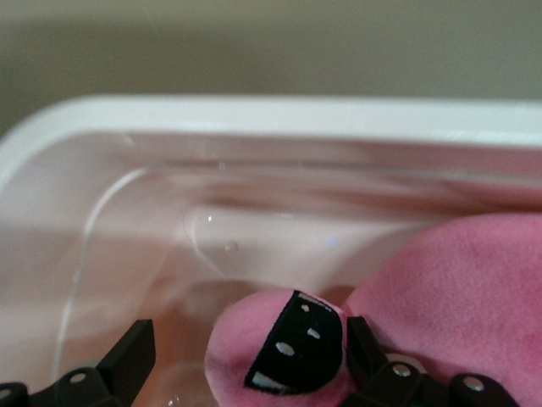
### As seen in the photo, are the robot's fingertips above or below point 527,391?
above

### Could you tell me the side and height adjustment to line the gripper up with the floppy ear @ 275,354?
right 1.2cm, then down 0.2cm

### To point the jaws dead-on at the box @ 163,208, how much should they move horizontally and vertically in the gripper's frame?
left 5.8cm, then up 5.3cm

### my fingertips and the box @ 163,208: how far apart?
~9.2cm

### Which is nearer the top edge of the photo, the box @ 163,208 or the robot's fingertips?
the box @ 163,208

